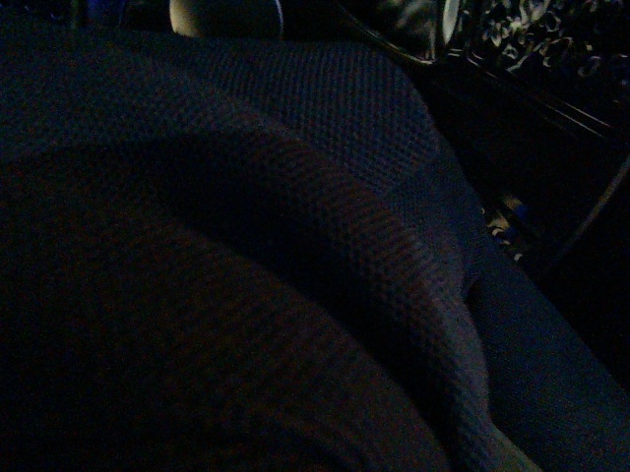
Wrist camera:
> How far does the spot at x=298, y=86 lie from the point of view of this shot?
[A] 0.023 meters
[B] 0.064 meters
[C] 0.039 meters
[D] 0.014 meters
[B]
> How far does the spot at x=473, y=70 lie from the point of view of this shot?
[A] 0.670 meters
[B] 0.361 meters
[B]
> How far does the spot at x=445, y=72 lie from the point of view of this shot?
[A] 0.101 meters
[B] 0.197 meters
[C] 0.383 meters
[C]
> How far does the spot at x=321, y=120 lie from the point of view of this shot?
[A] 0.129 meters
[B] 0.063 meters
[B]
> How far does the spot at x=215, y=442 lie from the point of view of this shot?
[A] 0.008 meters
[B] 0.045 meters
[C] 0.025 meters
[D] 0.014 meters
[B]
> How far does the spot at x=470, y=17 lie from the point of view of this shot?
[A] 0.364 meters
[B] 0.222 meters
[A]
